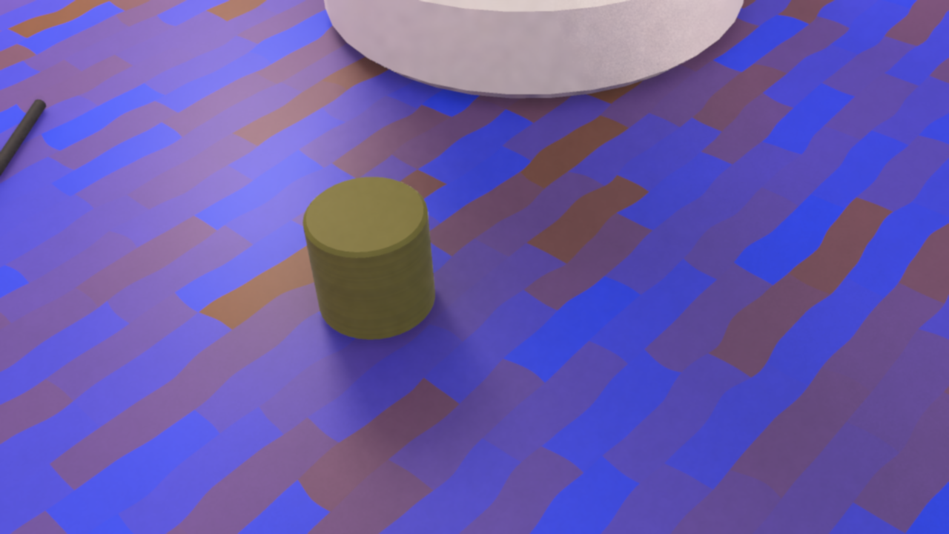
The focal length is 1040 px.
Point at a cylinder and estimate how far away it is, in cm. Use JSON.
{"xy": [371, 256], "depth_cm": 22.2}
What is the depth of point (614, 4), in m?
0.289
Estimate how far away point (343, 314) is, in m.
0.235
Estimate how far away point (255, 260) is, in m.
0.262
